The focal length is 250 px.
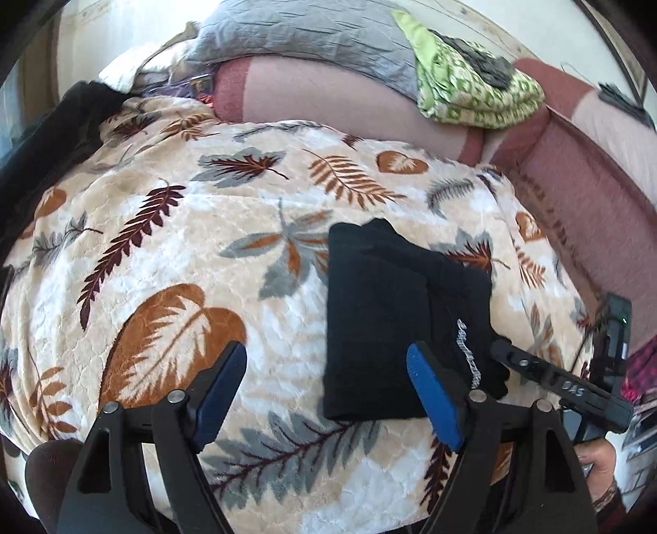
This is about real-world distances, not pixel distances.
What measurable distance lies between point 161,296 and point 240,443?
0.147m

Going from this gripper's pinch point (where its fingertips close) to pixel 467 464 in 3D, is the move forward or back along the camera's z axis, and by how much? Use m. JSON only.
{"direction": "back", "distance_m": 0.088}

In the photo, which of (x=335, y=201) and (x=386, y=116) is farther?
(x=386, y=116)

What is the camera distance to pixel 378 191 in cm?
37.9

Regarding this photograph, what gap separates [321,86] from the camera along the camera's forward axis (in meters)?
0.482

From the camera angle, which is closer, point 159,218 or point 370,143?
point 159,218

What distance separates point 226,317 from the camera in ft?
0.677

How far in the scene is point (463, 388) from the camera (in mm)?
73

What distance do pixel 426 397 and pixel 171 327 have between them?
0.201m

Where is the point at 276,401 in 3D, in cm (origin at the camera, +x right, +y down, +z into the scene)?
(-3.8, 9.6, 17.2)

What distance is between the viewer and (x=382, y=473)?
15.0cm

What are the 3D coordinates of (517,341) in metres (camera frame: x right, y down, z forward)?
(0.249, 0.086, 0.252)

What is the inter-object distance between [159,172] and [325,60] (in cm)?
46.2

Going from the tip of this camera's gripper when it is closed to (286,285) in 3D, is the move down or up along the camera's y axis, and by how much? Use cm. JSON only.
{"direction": "up", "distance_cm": 2.5}

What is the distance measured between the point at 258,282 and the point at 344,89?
1.752ft

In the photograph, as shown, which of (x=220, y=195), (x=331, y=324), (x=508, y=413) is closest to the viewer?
(x=508, y=413)

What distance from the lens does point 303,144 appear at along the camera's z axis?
43.6 cm

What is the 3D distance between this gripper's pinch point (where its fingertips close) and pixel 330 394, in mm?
66

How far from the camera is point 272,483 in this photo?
133mm

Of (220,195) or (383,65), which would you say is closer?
(220,195)

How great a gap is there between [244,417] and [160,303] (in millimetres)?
127

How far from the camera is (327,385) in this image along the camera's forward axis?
0.574ft

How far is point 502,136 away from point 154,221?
90.5 cm

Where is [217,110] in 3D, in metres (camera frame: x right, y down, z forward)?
(-0.279, -0.419, 0.497)

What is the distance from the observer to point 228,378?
0.291 feet

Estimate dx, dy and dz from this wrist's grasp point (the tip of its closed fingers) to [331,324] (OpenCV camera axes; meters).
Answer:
(0.004, 0.005, 0.069)

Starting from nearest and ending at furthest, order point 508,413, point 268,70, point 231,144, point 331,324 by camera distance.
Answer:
point 508,413 → point 331,324 → point 231,144 → point 268,70
